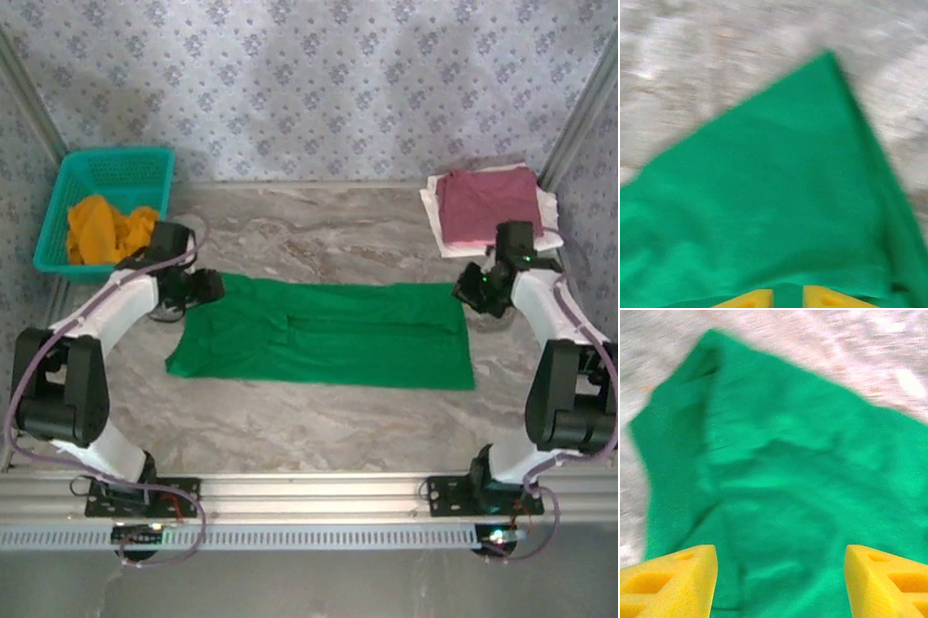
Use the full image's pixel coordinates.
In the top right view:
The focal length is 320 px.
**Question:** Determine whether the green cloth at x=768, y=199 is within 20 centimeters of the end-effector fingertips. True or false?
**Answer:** True.

